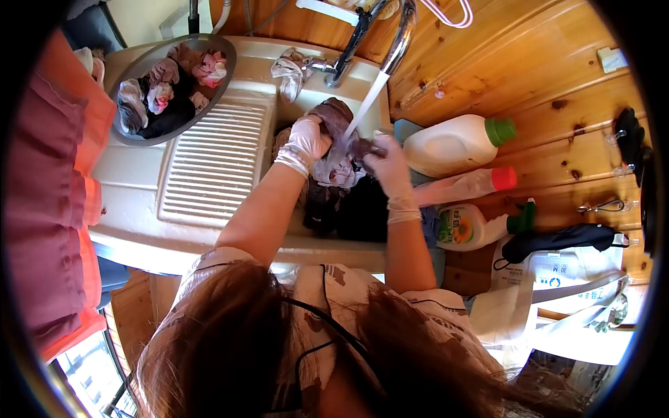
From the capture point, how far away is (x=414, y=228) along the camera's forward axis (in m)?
0.36

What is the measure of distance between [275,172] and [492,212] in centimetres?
48.8

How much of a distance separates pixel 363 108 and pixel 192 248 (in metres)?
0.43

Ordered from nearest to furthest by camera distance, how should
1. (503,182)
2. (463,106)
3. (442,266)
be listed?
(503,182) < (463,106) < (442,266)

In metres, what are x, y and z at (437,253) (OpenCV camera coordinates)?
(0.281, 0.128, 0.504)

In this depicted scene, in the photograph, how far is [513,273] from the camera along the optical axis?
28.9cm

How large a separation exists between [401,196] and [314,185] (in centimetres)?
31.6

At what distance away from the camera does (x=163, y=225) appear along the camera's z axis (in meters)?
0.37

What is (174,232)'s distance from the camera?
36.9 cm

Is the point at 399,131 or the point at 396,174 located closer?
the point at 396,174

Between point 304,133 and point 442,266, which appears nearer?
point 304,133

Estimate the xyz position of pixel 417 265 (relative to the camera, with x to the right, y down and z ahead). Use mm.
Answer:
(153, 105, 341)

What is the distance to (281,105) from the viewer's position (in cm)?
57.0

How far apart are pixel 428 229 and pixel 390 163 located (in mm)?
223

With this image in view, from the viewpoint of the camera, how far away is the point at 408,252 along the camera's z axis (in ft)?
1.15

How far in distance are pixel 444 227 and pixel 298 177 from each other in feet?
1.26

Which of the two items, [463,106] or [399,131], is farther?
[399,131]

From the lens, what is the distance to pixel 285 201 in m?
0.34

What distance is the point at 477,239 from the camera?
1.257 feet

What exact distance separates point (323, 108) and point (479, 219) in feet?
1.34

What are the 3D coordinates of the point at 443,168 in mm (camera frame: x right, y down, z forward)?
(263, -84, 445)

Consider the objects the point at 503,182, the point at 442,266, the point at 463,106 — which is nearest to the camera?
the point at 503,182

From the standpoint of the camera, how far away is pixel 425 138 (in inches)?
15.57
